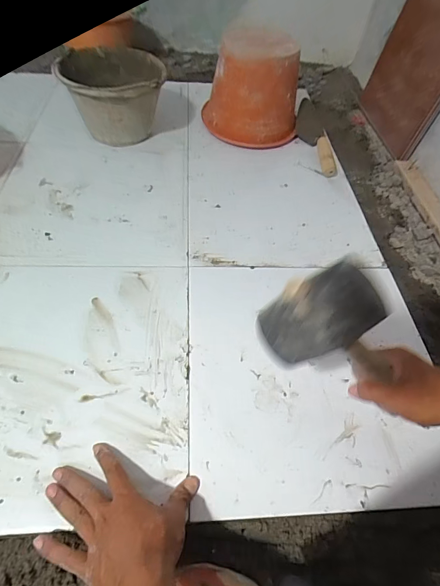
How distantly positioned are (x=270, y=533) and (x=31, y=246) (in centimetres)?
61.9

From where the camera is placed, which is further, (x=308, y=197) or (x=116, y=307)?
(x=308, y=197)

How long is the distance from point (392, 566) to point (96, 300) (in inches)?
22.23

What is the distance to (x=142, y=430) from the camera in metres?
0.455

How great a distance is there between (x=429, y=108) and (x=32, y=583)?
4.346ft

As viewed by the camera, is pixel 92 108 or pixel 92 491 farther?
pixel 92 108

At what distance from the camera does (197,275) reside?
0.632 metres

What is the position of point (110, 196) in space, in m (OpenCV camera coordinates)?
(-0.242, -0.215, 0.735)

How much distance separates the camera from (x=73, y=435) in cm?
44.6

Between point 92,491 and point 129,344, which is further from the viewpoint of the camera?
point 129,344

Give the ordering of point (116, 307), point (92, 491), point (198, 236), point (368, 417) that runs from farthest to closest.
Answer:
point (198, 236) > point (116, 307) > point (368, 417) > point (92, 491)

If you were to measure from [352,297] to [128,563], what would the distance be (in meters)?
0.310

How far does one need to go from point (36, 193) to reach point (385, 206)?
2.864 ft

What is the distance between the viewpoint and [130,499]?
0.358m

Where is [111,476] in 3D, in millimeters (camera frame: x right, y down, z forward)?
(-126, 214, 386)

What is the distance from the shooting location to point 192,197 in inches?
30.30

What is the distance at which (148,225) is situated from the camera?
0.708m

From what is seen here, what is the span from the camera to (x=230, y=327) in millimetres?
568

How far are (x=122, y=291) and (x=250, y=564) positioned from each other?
17.28 inches

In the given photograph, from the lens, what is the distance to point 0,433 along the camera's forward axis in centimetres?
44.0

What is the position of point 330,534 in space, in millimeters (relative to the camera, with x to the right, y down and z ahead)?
(136, 299, 411)

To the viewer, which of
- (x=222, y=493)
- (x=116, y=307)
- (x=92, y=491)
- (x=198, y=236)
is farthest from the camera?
(x=198, y=236)

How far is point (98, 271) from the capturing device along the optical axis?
2.021 feet
